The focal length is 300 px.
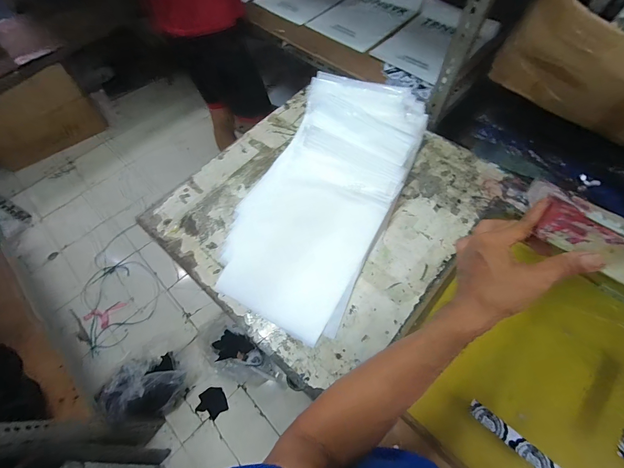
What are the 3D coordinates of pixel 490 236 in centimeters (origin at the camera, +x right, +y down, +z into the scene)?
(19.6, 0.3, 33.1)

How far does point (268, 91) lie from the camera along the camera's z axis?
1438 mm

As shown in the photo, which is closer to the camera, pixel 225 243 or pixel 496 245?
pixel 496 245

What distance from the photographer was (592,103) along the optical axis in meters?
0.627

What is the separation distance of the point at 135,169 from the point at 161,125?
0.370 metres

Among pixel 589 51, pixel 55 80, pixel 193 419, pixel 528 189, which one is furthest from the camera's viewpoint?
pixel 55 80

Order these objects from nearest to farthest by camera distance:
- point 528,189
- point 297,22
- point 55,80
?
point 528,189 < point 297,22 < point 55,80

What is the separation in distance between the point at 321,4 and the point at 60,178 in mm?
1817

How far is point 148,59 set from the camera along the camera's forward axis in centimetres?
215.0

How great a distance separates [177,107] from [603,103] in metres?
2.125

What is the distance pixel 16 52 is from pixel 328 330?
7.657ft

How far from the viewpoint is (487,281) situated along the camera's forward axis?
12.12 inches

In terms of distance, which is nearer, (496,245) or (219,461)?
(496,245)

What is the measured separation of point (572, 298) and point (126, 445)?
4.465 ft

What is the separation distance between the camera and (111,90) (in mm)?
2141

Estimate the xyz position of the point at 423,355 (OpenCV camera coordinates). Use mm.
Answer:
(118, 129, 320)

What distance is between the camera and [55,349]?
1102 mm

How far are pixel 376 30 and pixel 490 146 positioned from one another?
1.769ft

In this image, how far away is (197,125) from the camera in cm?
205.9

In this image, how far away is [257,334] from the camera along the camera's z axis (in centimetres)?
60.1

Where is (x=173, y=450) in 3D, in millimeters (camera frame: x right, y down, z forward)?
(-521, 820, 1140)

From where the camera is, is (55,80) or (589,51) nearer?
(589,51)

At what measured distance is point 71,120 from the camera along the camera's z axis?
1.791 m
